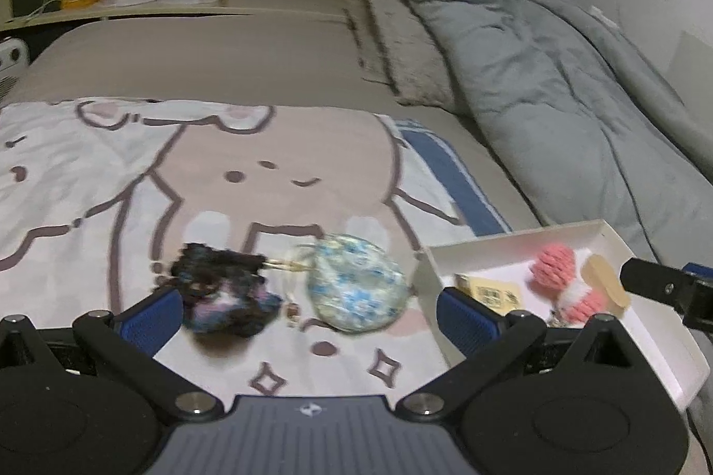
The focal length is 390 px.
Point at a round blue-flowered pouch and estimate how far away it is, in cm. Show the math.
Location: (355, 286)
Edges: (307, 284), (409, 284)
Size in pixels = 409 - 307 = 102 px
True size ≈ 9.2 cm
Depth = focal length · true size / size in pixels = 390 · 9.2 / 102 = 35.2 cm
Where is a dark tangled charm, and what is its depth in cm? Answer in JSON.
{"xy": [223, 296], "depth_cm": 26.8}
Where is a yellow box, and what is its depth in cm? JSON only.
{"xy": [492, 291], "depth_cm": 32.9}
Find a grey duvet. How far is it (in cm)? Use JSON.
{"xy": [569, 72], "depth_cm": 59.1}
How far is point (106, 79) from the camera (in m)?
0.59
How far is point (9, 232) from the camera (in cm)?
30.5
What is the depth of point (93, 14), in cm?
85.0
